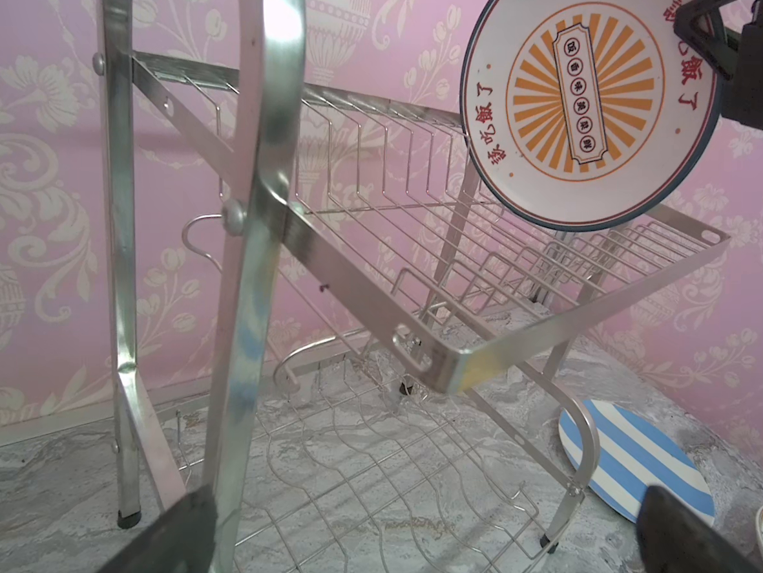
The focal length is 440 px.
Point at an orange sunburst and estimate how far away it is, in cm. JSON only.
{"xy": [583, 81], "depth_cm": 34.1}
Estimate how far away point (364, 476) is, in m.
0.450
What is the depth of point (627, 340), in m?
0.867
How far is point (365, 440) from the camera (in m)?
0.489
